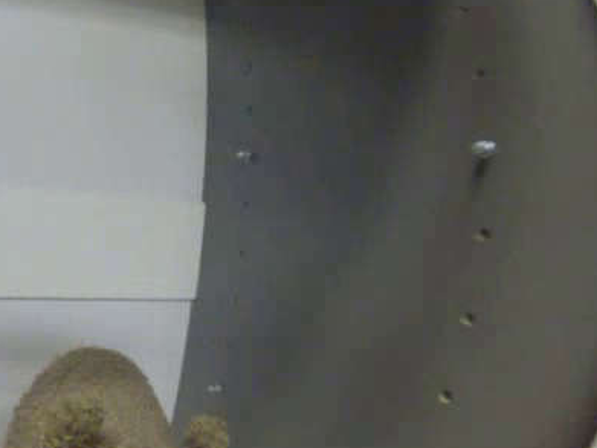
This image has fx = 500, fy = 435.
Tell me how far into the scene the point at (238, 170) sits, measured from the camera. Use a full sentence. From the lens, the point at (238, 170) is about 30.0 cm away.
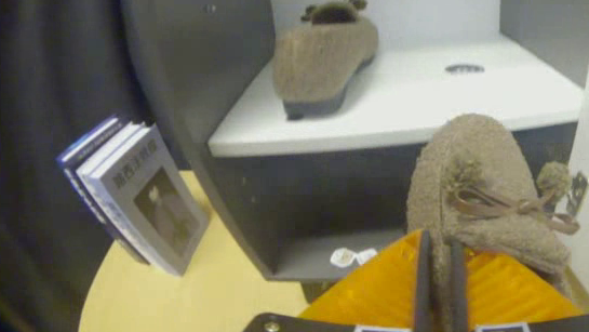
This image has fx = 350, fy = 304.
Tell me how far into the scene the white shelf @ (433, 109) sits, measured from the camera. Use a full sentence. From the lens, the white shelf @ (433, 109) is about 25.8 cm away.
